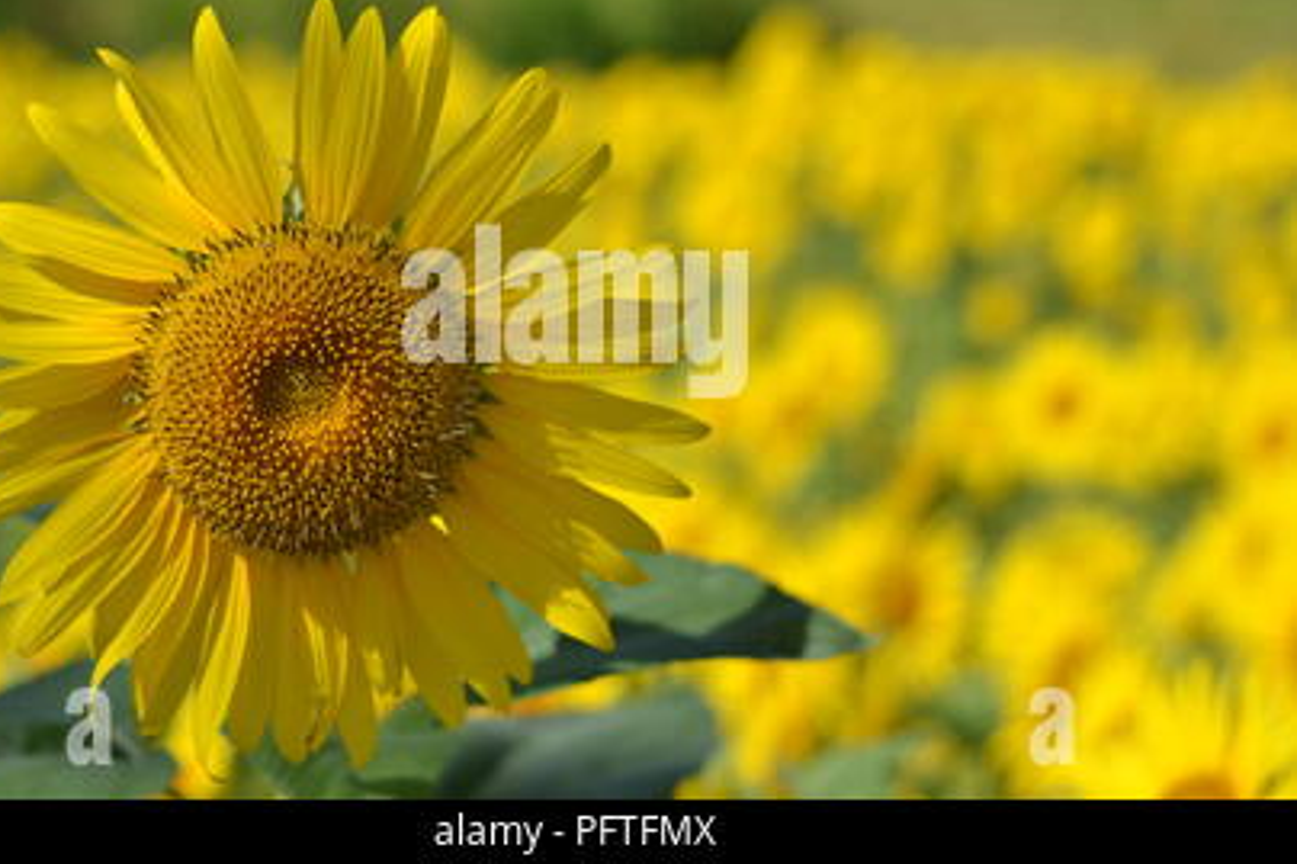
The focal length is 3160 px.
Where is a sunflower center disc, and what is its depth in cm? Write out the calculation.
Position in the image: (300, 393)
Endpoints: (197, 264), (406, 525)
Size in the image = sqrt((406 - 197)^2 + (525 - 264)^2) = 334 px
Real size ≈ 7.8 cm
Depth = focal length * real size / size in the image = 3160 * 7.8 / 334 = 73.8 cm
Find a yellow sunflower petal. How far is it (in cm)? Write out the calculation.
Position in the image: (406, 120)
Endpoints: (377, 226), (435, 11)
Size in the image = sqrt((435 - 377)^2 + (226 - 11)^2) = 223 px
Real size ≈ 5.1 cm
Depth = focal length * real size / size in the image = 3160 * 5.1 / 223 = 72.3 cm
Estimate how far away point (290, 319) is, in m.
0.73
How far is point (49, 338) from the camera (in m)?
0.72
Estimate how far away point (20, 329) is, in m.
0.72
